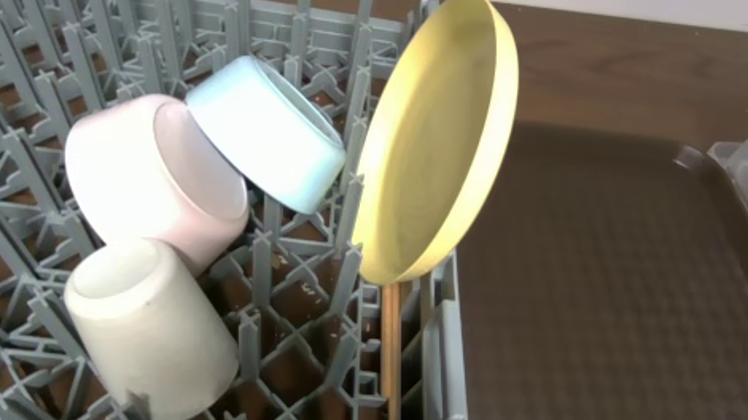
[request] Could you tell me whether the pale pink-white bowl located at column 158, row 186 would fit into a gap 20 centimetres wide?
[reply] Yes
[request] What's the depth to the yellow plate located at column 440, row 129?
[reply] Close to 350 millimetres.
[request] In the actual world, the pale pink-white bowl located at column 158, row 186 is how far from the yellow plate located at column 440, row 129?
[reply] My estimate is 188 millimetres.
